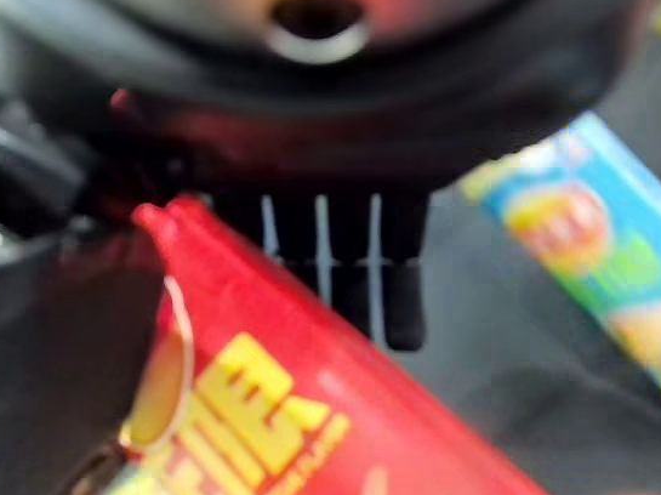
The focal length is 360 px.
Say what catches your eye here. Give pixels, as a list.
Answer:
- blue can (603,278)

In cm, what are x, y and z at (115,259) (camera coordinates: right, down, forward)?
(-3.8, 0.2, 6.6)

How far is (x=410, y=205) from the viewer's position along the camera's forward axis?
10.1 cm

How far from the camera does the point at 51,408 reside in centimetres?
6.2

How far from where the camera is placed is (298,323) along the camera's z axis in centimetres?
8.6

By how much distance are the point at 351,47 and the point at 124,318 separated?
0.06 m

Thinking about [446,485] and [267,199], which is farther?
[267,199]

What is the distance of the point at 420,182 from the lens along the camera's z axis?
0.07 m

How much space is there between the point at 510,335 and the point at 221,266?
0.930 ft

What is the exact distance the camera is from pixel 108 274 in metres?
0.07

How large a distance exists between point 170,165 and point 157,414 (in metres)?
0.06

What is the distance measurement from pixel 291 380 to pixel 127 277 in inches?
1.62

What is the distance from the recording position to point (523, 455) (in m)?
0.27

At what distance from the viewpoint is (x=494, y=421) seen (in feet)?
0.99

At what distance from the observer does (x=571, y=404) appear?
27.9 cm

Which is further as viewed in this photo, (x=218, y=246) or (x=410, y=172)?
(x=218, y=246)

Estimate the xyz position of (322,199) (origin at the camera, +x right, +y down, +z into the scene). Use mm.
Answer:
(-3, -18, 142)

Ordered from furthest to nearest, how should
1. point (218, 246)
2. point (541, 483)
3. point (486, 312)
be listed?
point (486, 312)
point (541, 483)
point (218, 246)
